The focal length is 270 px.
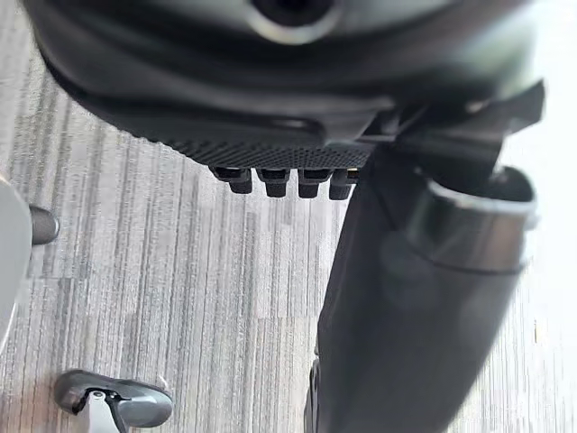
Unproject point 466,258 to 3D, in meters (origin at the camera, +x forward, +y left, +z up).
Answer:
(0.047, -0.029, -0.005)

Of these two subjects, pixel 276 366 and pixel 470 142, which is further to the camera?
pixel 276 366

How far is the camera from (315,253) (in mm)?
719

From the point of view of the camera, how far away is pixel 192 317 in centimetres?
57.3

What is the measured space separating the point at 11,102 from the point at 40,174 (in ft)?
0.46

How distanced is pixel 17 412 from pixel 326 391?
2.265 ft

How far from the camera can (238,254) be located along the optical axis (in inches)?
24.44

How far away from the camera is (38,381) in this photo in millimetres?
468

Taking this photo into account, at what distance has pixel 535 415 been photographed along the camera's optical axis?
1152 mm

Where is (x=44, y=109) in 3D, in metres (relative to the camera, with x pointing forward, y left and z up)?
(0.489, 0.476, 0.229)

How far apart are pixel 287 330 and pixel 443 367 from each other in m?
0.65

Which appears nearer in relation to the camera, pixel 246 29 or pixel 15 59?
pixel 246 29

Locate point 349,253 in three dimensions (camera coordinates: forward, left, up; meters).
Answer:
(0.060, -0.011, -0.005)

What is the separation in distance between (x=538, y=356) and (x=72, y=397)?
5.530 ft

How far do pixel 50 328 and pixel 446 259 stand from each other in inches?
26.30

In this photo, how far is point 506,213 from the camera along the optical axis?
0.04m

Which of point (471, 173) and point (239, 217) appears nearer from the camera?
point (471, 173)

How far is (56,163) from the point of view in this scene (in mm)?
493

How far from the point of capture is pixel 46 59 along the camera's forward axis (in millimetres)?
48

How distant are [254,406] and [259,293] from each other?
0.26 metres

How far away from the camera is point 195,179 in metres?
0.59
